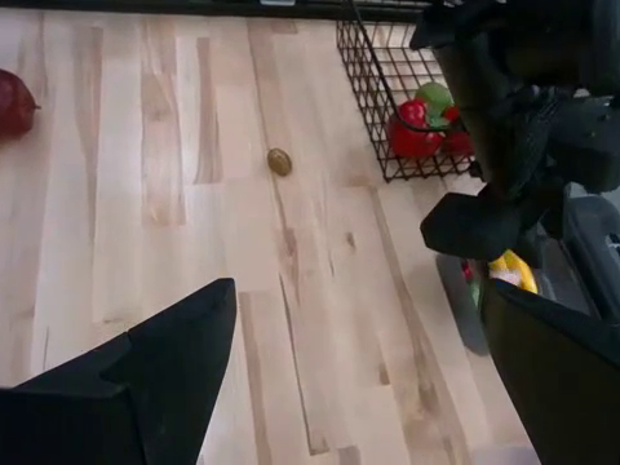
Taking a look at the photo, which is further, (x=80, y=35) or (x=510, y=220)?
(x=80, y=35)

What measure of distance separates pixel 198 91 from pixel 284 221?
20.7 cm

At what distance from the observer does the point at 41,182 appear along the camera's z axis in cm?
43.8

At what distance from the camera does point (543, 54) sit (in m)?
0.224

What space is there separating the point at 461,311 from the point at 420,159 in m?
0.198

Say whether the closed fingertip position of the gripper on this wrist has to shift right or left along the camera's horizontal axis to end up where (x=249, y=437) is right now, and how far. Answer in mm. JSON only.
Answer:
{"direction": "left", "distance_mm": 66}

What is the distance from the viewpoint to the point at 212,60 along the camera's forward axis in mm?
555

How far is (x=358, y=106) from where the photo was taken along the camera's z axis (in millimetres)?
559

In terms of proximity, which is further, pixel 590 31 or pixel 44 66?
pixel 44 66

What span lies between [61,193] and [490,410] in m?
0.478

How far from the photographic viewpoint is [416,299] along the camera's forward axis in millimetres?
445

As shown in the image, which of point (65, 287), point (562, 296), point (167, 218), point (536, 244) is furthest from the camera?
point (562, 296)

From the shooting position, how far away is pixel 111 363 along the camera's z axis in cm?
6.6

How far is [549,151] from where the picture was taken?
284 mm

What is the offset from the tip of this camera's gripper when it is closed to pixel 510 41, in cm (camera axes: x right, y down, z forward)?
(10.1, -12.8, 12.8)

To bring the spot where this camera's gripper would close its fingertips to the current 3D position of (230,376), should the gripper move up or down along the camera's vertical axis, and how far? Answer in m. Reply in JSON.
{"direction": "down", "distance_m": 0.111}

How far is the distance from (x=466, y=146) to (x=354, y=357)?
287 millimetres

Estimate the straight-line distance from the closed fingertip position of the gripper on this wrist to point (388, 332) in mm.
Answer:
331

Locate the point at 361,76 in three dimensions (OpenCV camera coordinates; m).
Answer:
(0.072, -0.217, 0.585)

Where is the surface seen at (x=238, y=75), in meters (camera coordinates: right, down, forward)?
(-0.092, -0.204, 0.550)

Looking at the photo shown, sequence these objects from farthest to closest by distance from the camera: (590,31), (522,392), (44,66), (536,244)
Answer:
1. (44,66)
2. (536,244)
3. (590,31)
4. (522,392)

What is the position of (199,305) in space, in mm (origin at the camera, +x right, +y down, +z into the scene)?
(-23, 15, 89)

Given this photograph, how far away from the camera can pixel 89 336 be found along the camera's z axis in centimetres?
37.9

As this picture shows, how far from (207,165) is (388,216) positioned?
0.699ft

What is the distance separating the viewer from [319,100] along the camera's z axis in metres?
0.553

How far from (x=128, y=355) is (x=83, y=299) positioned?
372 millimetres

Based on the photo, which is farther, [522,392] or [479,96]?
[479,96]
